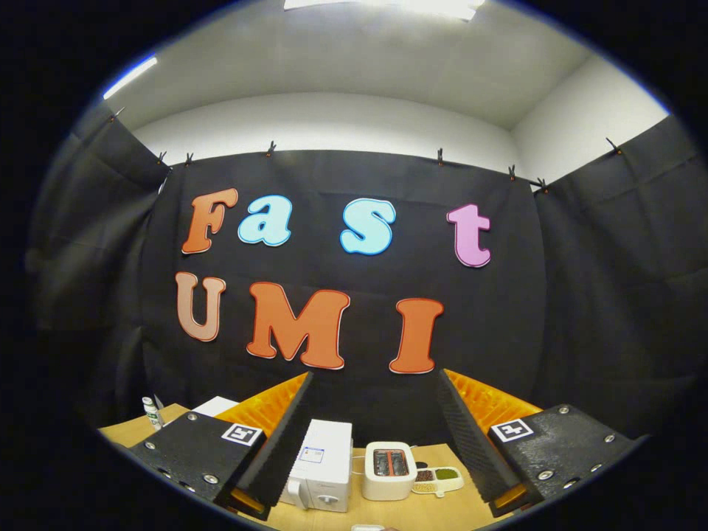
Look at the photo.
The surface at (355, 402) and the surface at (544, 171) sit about 2228 mm from each other.
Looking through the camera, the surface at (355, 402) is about 675 mm away.
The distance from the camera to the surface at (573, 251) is 652 mm.
